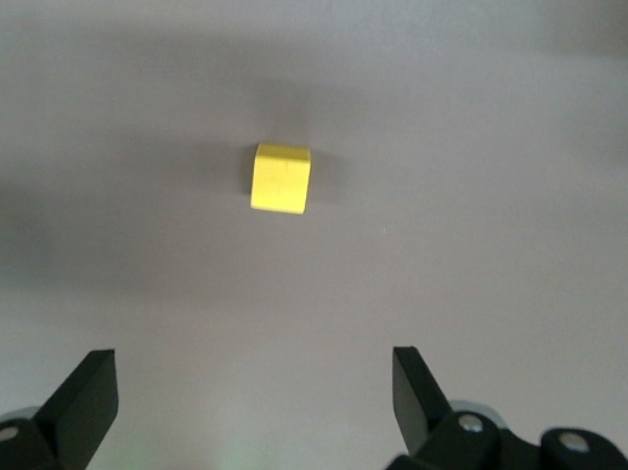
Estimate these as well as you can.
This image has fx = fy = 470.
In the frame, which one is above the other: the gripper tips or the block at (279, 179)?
the block at (279, 179)
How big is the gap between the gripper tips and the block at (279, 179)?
approx 26.6 centimeters
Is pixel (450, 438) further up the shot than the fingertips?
no
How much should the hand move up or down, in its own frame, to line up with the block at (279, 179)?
up 3.5 centimeters
